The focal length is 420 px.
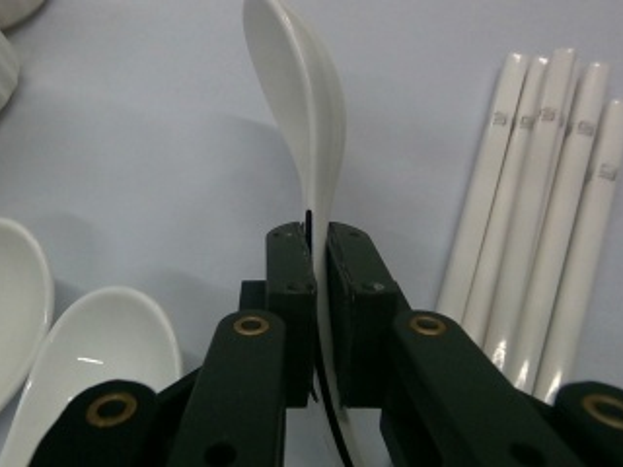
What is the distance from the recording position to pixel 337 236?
9.4cm

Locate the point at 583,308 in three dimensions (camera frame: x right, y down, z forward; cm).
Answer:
(7.2, 2.0, 11.8)

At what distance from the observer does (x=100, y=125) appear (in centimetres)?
15.9

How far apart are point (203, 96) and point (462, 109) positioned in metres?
0.10

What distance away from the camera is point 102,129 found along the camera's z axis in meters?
0.16

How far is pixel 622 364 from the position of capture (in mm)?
114

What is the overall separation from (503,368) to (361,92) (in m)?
0.10

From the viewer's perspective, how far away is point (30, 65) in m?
0.18

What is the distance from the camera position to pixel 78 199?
0.14 meters

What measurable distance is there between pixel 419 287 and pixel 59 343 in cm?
10.0

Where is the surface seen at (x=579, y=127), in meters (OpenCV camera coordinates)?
(0.084, -0.034, 0.140)

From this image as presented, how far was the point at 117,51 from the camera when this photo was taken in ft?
0.58

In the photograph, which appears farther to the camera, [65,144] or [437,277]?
[65,144]

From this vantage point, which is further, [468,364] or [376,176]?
[376,176]

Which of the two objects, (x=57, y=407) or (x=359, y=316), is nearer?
(x=359, y=316)

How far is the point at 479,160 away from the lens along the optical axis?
0.14m

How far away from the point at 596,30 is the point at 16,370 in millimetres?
225

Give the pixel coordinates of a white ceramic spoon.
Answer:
(306, 96)
